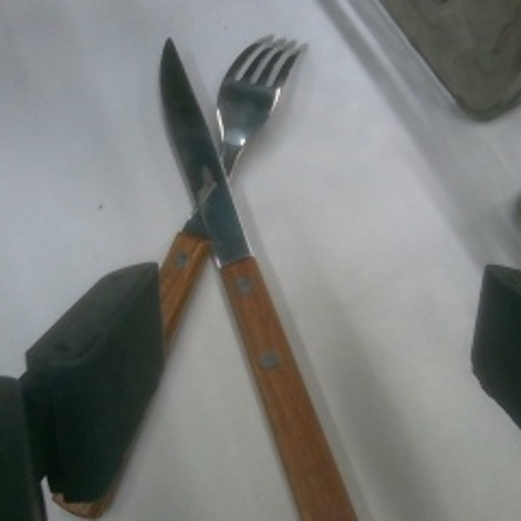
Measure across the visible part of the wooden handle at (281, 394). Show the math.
Physical size ≈ 1.5 cm
Edges: (261, 401), (305, 386)
Size in the image = √((305 - 261)² + (401 - 386)²) = 46 px
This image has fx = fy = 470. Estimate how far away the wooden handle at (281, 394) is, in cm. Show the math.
Distance from the camera = focal length × physical size / size in the image = 470 × 1.5 / 46 = 15.3 cm
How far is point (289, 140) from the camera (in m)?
0.20
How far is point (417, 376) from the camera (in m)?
0.16
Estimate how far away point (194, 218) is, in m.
0.18
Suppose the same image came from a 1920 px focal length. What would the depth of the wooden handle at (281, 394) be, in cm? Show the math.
Distance from the camera = focal length × physical size / size in the image = 1920 × 1.5 / 46 = 62.6 cm
